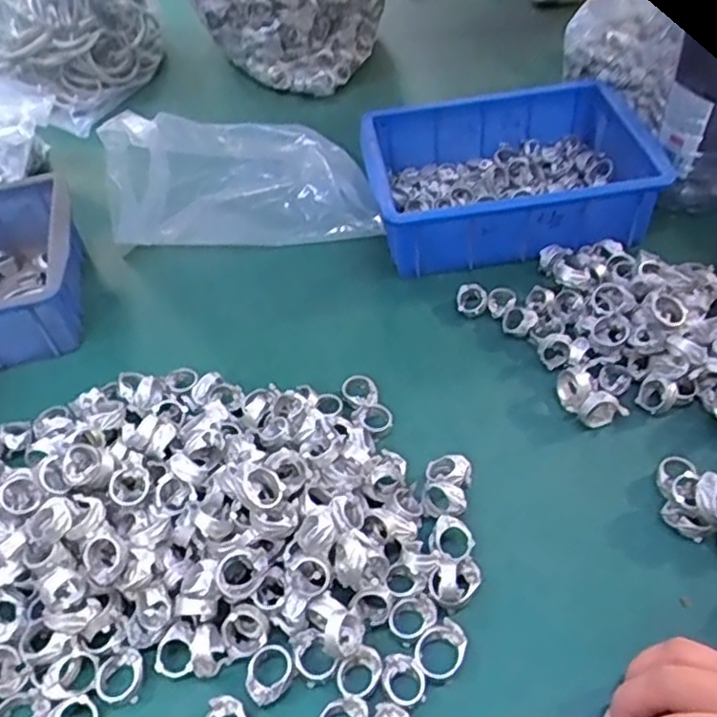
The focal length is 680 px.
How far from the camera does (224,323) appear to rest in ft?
1.954

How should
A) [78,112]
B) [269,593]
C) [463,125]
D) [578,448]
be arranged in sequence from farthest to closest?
[78,112], [463,125], [578,448], [269,593]

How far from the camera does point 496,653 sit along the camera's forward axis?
1.276 feet

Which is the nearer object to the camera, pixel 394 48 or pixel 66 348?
pixel 66 348

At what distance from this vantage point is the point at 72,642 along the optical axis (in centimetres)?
39.1

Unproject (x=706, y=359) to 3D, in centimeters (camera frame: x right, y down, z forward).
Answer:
(24.8, 0.1, 48.7)

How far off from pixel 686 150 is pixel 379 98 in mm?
366

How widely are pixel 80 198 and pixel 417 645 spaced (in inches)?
23.13

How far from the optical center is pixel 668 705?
1.069 ft

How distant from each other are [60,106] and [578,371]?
67.6 centimetres

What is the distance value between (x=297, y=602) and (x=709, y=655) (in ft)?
0.717

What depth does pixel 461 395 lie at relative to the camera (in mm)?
517

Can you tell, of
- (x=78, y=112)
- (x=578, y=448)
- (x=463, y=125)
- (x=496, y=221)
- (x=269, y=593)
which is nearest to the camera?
(x=269, y=593)

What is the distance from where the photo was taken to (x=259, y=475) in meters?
0.420

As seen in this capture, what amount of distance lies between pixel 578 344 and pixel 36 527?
1.285 ft

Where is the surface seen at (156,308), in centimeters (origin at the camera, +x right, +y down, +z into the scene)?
(-18.4, -4.6, 62.0)

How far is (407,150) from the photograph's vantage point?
26.76 inches

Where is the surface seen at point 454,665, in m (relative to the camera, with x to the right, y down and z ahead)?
(0.053, 0.171, 0.379)

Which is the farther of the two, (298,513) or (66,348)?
(66,348)

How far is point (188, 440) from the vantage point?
470mm

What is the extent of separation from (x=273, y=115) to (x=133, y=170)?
0.768 ft

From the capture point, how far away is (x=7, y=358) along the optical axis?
0.560 m

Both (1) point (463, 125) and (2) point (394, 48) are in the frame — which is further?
(2) point (394, 48)
